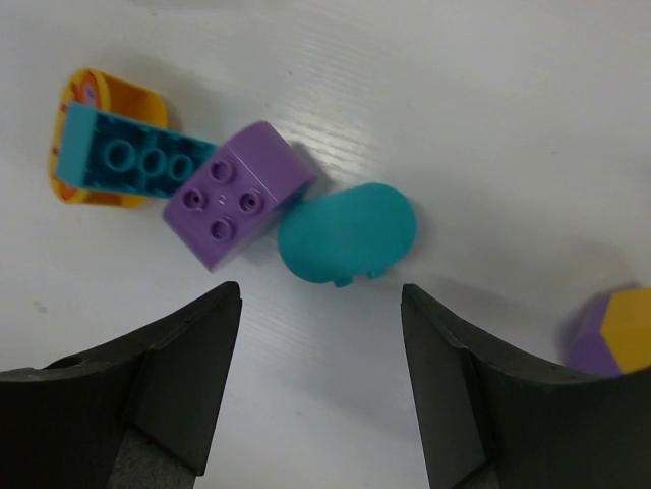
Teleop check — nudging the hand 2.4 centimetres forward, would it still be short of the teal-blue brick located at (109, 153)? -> yes
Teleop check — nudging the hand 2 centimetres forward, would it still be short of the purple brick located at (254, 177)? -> yes
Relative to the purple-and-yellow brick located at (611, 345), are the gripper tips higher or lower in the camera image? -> higher
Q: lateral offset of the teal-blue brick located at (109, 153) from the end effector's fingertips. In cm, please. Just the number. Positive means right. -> -9
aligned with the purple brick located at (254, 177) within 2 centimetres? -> no
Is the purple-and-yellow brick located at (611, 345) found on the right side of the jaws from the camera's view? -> yes
